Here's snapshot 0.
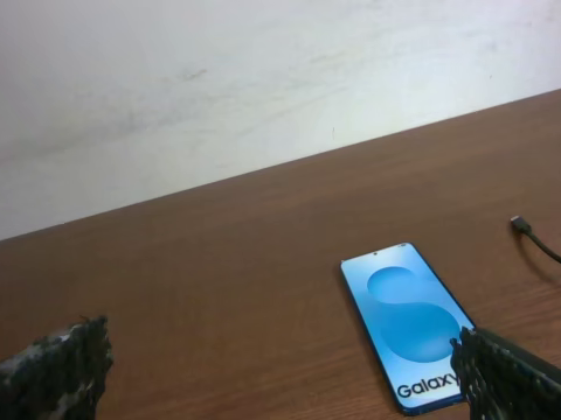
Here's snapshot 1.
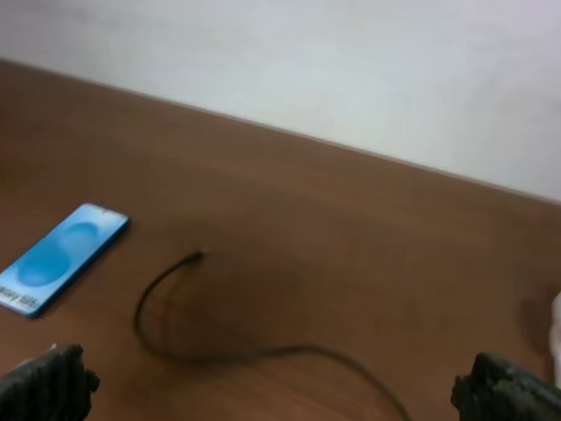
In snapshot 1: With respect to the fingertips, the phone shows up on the left side of the frame.
